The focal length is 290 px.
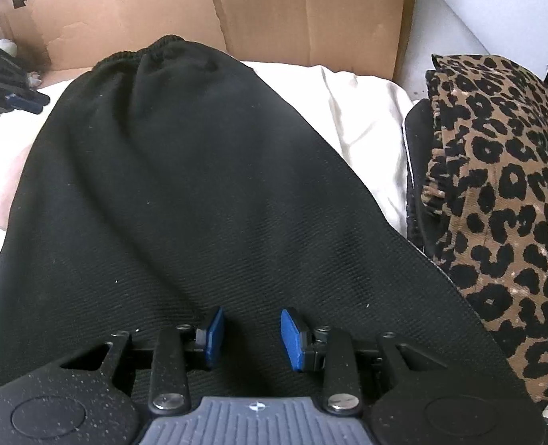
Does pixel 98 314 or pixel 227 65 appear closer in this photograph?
pixel 98 314

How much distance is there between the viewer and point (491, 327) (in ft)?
0.42

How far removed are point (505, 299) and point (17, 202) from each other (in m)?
0.39

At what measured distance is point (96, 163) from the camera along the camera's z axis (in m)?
0.23

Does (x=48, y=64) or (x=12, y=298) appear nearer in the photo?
(x=12, y=298)

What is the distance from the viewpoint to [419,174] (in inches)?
7.86

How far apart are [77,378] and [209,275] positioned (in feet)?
0.39

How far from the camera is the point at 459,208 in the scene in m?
0.14

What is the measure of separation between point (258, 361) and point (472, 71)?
282mm

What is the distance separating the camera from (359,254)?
0.551 ft

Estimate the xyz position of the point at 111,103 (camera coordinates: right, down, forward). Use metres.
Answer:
(-0.169, -0.130, 0.265)

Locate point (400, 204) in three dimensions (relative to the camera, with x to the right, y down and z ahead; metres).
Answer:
(0.094, -0.014, 0.207)

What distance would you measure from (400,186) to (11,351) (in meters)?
0.32

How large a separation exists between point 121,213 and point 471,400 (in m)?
0.23

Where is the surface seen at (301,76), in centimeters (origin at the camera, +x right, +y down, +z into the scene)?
(3.2, -16.2, 30.2)

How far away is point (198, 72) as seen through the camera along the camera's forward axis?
294 mm

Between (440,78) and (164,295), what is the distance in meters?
0.26

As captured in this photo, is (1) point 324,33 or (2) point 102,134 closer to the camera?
(2) point 102,134

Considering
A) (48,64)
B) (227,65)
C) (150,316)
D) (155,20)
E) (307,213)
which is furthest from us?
(48,64)

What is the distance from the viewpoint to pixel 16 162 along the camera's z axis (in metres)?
0.27

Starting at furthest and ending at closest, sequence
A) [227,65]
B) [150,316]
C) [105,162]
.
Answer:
[227,65]
[105,162]
[150,316]

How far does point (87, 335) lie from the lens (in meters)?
0.15

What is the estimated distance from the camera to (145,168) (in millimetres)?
227
